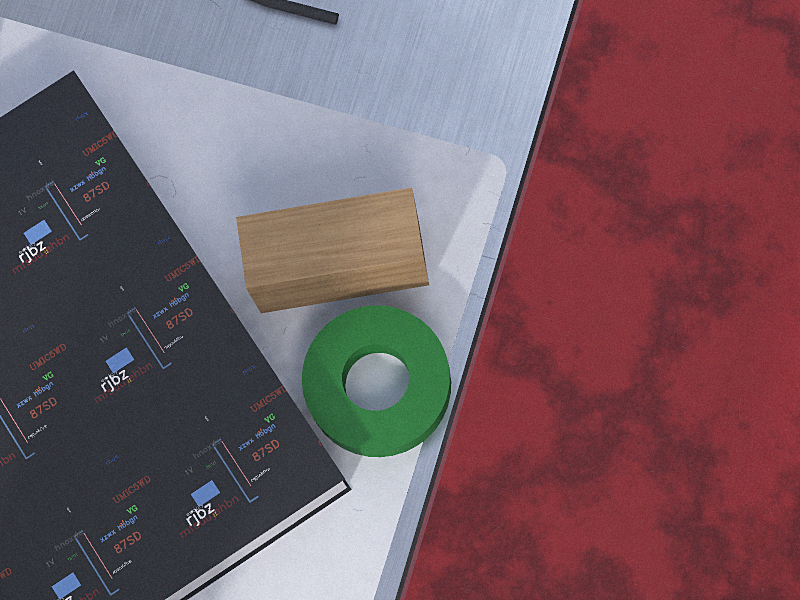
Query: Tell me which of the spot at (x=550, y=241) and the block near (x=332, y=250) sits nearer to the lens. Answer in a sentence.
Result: It's the block near (x=332, y=250).
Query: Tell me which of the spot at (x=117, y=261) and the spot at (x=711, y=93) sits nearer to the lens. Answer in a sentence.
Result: It's the spot at (x=117, y=261).
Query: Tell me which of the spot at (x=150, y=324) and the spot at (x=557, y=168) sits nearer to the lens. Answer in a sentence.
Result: It's the spot at (x=150, y=324).
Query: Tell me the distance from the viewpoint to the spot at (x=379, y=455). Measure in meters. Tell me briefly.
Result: Roughly 0.931 metres from the viewpoint.
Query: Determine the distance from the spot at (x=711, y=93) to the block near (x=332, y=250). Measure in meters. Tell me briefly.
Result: Estimated: 0.854 metres.
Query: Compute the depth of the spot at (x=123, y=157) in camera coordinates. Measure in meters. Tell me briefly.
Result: Looks like 0.943 metres.
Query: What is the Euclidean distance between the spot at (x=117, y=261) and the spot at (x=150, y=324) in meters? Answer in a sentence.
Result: It's about 0.035 metres.
